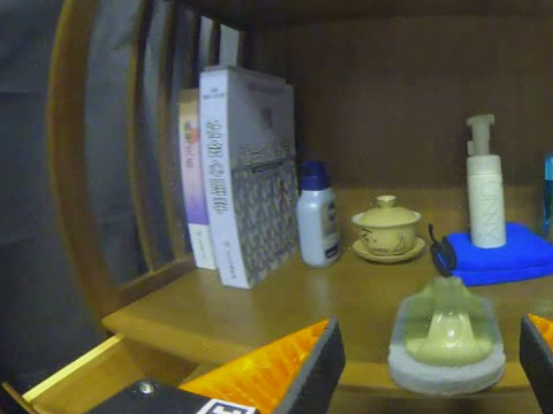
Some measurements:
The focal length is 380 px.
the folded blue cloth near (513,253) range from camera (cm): 34.0
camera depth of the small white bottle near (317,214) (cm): 41.6
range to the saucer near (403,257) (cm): 40.7
